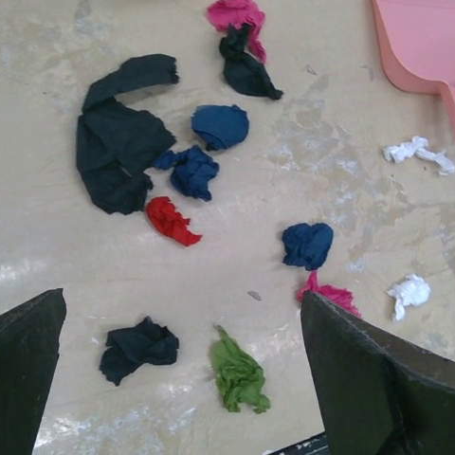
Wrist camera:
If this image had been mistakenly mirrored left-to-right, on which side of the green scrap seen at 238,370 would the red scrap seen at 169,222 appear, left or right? right
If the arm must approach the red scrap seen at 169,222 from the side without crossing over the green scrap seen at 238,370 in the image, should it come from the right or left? left
